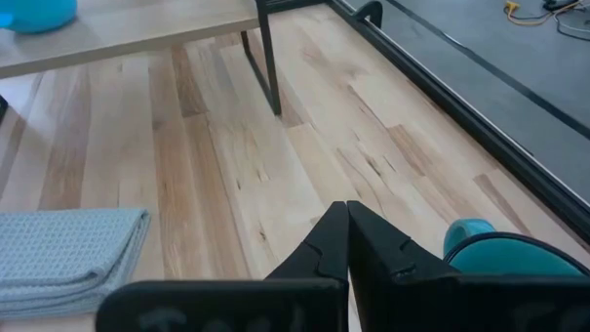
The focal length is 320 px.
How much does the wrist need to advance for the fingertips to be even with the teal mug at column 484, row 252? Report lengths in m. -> 0.089
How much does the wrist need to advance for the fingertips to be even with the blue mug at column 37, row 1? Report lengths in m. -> 0.259
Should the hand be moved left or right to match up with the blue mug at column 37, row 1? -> left
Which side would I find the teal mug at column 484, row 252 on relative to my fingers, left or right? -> right
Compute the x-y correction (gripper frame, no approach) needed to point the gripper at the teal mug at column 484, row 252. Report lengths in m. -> right 0.110 and down 0.085
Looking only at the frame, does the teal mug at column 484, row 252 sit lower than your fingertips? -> yes
